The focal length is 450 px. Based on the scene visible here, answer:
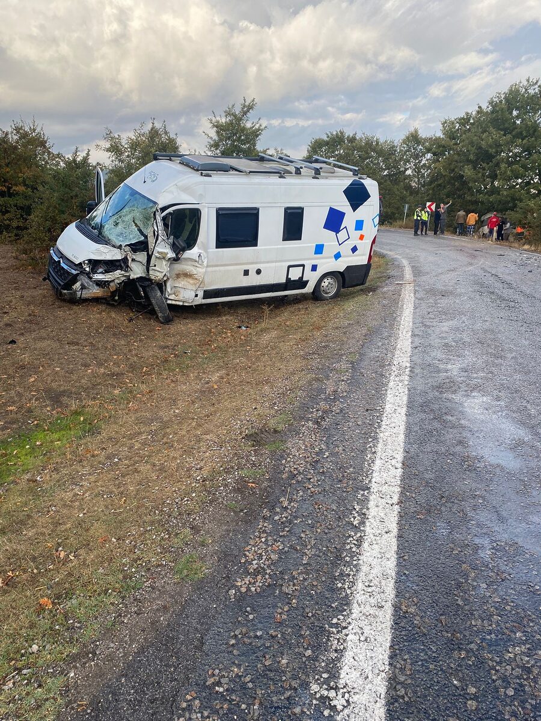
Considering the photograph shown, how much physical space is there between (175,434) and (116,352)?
301 centimetres

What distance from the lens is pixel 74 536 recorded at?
323cm

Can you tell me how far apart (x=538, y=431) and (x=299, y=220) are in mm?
6654

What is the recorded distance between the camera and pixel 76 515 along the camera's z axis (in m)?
3.45

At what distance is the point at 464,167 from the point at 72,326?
31.6 m

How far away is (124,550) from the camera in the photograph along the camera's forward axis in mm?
3059

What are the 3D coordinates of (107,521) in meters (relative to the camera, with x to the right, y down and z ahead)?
(-1.20, 1.19, 3.35)

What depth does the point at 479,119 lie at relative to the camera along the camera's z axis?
100ft

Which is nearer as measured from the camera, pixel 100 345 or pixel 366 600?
pixel 366 600

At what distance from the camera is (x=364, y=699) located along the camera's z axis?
83.0 inches

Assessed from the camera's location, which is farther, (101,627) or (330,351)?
(330,351)

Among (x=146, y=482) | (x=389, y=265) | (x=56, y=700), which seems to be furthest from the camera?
(x=389, y=265)

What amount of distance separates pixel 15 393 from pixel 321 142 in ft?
186

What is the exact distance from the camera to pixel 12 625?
256 cm

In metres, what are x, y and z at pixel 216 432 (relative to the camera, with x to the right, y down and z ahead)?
(-0.55, 0.73, 4.57)

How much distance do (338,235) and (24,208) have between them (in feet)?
44.5

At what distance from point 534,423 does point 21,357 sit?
6459 millimetres

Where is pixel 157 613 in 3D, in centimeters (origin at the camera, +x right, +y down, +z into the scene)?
(-64, 144, 258)

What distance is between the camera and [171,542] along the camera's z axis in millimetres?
3104

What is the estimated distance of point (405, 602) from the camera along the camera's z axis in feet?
8.53

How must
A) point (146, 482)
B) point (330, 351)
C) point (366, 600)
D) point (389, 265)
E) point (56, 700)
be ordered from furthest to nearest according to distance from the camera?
point (389, 265), point (330, 351), point (146, 482), point (366, 600), point (56, 700)

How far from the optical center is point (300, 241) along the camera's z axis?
9773mm

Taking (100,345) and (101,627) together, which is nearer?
(101,627)
